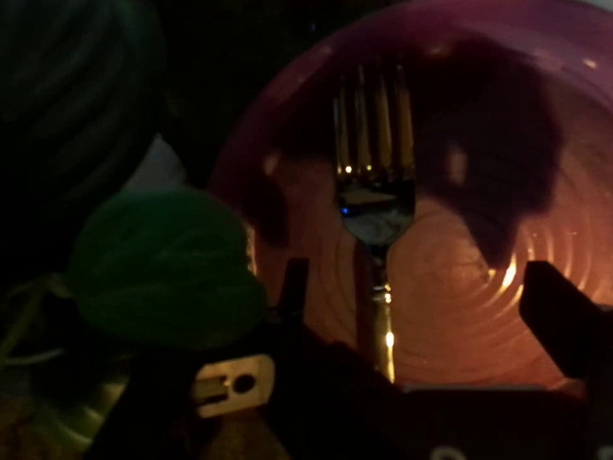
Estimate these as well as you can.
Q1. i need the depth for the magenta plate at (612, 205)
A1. About 6.4 in

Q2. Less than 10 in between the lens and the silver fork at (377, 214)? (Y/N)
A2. Y

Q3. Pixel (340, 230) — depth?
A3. About 6.9 in

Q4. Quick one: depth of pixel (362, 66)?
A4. About 5.7 in

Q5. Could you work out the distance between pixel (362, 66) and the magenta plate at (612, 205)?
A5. About 4.1 in

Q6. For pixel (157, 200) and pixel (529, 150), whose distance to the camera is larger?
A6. Pixel (529, 150)

